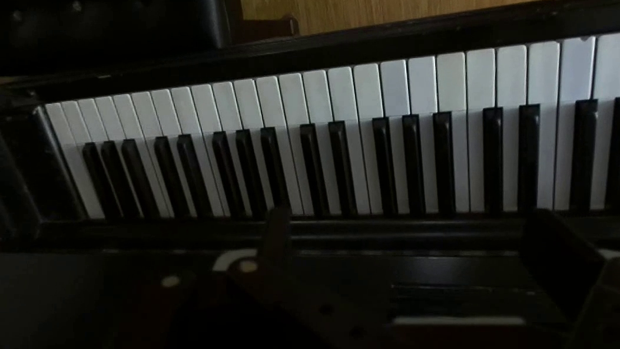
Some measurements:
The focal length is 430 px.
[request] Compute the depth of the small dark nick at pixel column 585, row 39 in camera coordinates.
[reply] It's roughly 32.0 cm from the lens.
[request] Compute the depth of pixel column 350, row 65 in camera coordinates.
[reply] It's roughly 39.0 cm from the lens.
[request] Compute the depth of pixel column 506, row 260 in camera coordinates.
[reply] It's roughly 37.1 cm from the lens.
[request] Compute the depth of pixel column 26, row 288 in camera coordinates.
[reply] It's roughly 50.5 cm from the lens.
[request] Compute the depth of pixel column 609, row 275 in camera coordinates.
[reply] It's roughly 10.9 cm from the lens.
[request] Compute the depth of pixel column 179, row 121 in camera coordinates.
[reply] It's roughly 44.8 cm from the lens.
